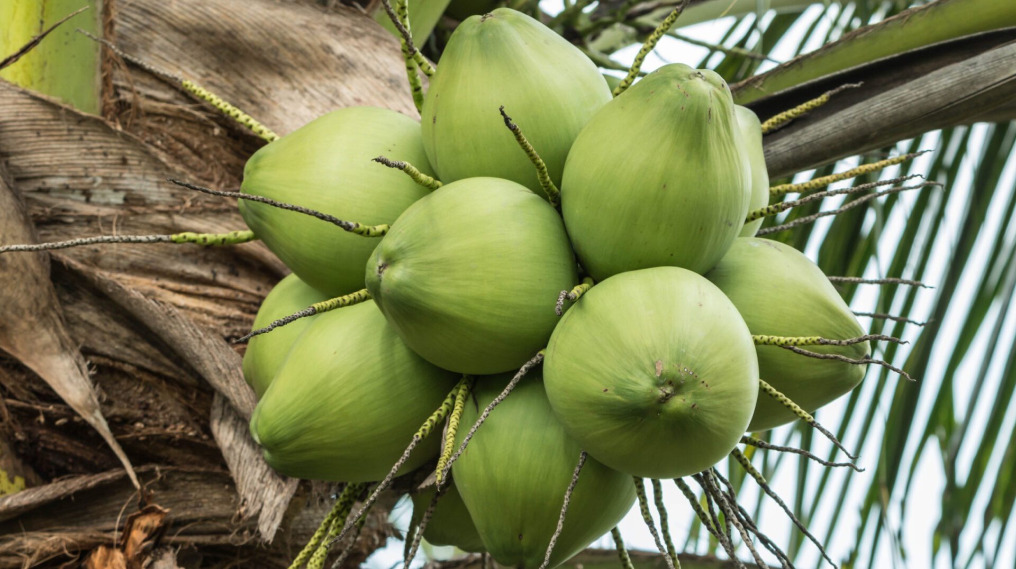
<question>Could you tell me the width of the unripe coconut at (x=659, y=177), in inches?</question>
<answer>6.7 in</answer>
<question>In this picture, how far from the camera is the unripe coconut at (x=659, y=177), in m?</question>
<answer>1.220 m</answer>
